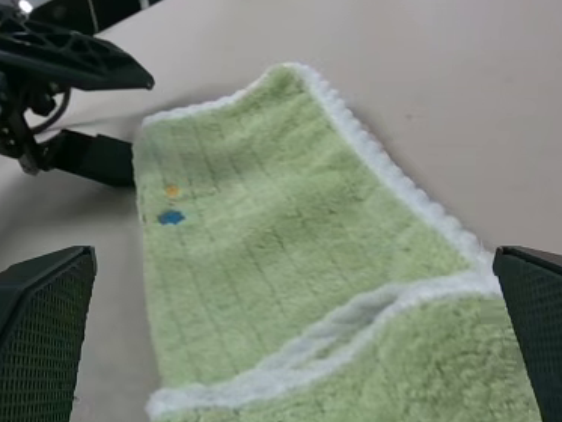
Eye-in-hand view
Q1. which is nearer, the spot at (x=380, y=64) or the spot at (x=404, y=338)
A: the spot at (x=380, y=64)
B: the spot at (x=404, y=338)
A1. B

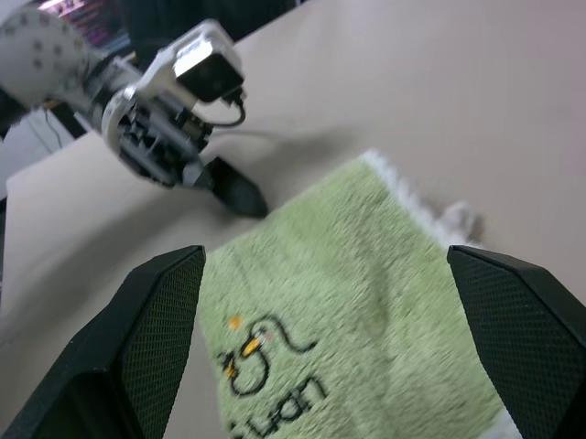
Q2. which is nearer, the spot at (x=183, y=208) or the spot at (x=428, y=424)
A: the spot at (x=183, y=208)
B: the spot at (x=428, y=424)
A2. B

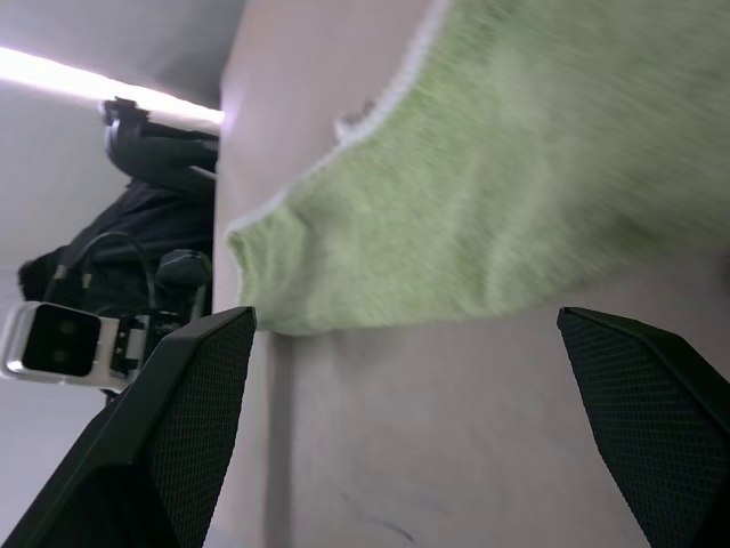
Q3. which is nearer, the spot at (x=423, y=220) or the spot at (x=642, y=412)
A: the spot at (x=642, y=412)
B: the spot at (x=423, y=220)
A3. A

